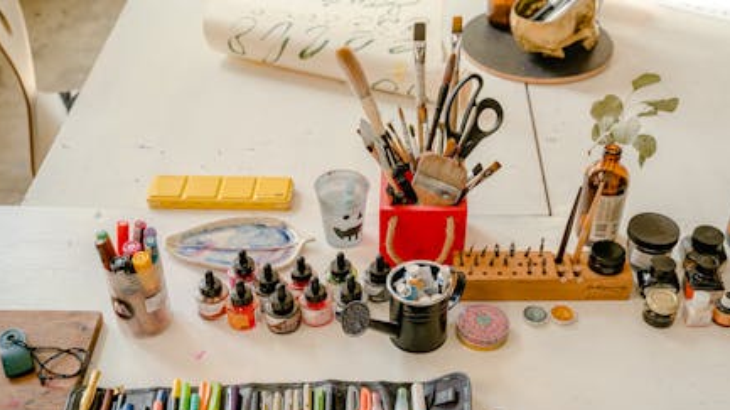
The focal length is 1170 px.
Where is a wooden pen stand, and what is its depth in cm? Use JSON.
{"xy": [536, 277], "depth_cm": 132.3}
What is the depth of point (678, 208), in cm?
146.7
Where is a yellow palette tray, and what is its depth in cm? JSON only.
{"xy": [221, 193], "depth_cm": 145.4}
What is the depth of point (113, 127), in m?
1.594
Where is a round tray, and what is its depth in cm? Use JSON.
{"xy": [531, 63], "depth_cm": 170.3}
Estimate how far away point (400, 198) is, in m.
1.314
